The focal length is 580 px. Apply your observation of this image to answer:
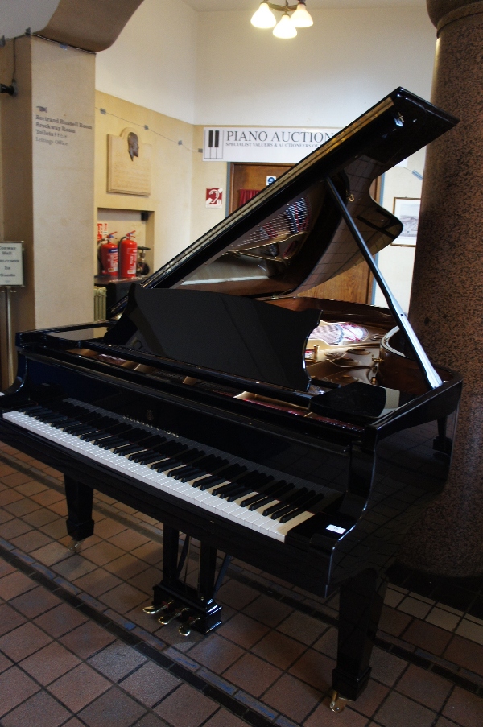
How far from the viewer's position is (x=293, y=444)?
1.55 metres

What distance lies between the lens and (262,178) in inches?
296

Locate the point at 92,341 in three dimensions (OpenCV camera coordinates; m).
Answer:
(-0.60, -0.09, 2.33)

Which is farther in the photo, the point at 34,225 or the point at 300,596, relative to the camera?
the point at 34,225

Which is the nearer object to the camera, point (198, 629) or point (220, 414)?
point (220, 414)

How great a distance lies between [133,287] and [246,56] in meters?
6.19

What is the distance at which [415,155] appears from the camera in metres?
7.03

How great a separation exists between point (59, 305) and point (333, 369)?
2684 mm

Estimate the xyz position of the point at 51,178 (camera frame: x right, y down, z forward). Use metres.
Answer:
(-1.32, -1.29, 4.05)

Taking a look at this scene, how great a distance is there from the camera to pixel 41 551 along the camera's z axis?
2.63 metres

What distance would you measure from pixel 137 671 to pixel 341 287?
20.5 ft

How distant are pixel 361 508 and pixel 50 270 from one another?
3.36 metres

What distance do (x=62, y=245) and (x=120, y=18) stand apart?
5.07 feet

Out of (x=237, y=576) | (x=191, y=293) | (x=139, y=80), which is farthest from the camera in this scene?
(x=139, y=80)

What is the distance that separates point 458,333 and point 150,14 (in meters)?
5.70

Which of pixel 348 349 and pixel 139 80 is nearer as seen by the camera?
pixel 348 349

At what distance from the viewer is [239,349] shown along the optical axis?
1.92m

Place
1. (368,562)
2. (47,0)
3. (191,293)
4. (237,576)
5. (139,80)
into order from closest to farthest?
(368,562)
(191,293)
(237,576)
(47,0)
(139,80)

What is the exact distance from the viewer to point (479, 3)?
2.16 meters

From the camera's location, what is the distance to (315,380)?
183 cm

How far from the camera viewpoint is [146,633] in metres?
2.13

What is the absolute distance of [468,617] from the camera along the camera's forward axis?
92.4 inches

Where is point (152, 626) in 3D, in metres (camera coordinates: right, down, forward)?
(-0.33, 0.98, 2.17)
